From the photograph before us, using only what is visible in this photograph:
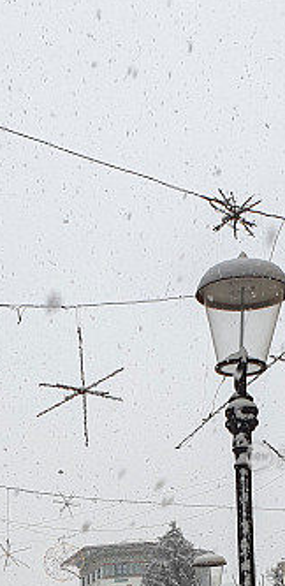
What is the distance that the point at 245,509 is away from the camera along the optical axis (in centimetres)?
779

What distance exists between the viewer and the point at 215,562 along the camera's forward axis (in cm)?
1999

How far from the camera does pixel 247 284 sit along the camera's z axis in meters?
7.89

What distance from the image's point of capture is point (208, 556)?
793 inches

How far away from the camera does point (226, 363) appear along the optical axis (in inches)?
322

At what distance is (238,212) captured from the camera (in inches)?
595

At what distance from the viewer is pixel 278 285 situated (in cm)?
789

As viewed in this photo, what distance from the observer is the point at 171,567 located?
5986cm
